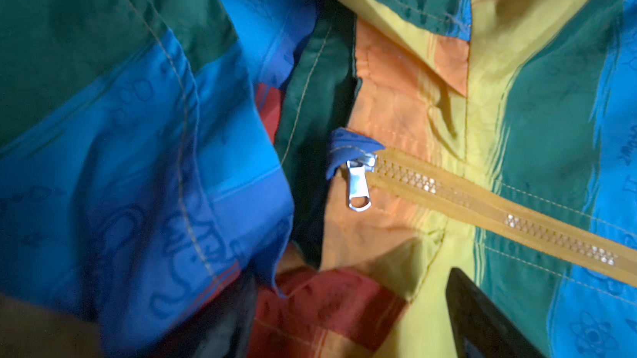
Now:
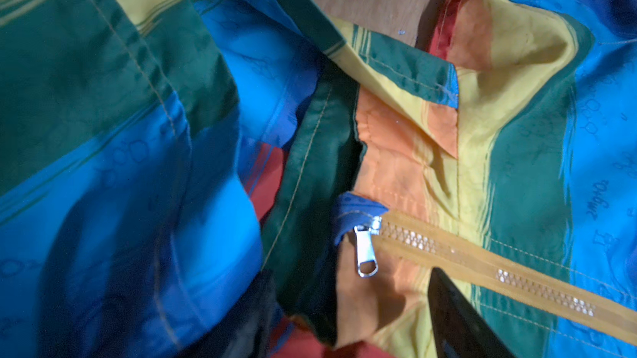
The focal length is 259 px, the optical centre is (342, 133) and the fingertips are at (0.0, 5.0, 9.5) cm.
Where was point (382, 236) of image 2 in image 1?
[377, 174]
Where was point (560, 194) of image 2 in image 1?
[589, 138]
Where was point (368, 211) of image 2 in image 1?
[361, 147]
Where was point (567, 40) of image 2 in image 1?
out of view
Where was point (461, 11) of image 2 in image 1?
out of view
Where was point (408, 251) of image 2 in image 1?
[405, 189]
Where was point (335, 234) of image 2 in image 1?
[327, 169]
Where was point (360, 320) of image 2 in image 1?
[348, 248]
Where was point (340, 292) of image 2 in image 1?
[328, 222]
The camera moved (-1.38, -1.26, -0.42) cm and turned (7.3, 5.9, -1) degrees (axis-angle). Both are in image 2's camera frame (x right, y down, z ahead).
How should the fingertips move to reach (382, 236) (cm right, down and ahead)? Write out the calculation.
Same point in image 1: (377, 174)
Lens distortion: small
Without the rotation = (377, 174) rotated by (-7.3, -5.9, 1) degrees = (350, 209)
Shift in x = 350 - 382 = -32 px
Pixels from centre = 350 - 342 = 8 px
Depth = (focal length × move right - pixels from centre × move ahead) / shift = (259 × (-1.38) - 8 × (-0.42)) / (-32) = (-357.42 - (-3.36)) / (-32) = -354.06 / (-32) = 11.1 cm
Right of the camera ≈ 1.7 cm
Down from the camera ≈ 4.2 cm
Offset = (right, down, depth) - fingertips = (1.7, 4.2, 11.1) - (0.0, 5.0, 9.5) = (1.7, -0.8, 1.6) cm
If I closed now, would that point be between the fingertips? no
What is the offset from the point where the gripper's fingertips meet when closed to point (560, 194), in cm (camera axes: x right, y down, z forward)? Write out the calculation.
Same point in image 1: (589, 138)
Lens distortion: small, but non-square pixels can throw off triangulation
Depth by eye ≈ 15.3 cm
Right of the camera ≈ 12.9 cm
Down from the camera ≈ 3.4 cm
Offset = (right, down, depth) - fingertips = (12.9, 3.4, 15.3) - (0.0, 5.0, 9.5) = (12.9, -1.6, 5.8) cm
If I closed now, would that point be between the fingertips? no
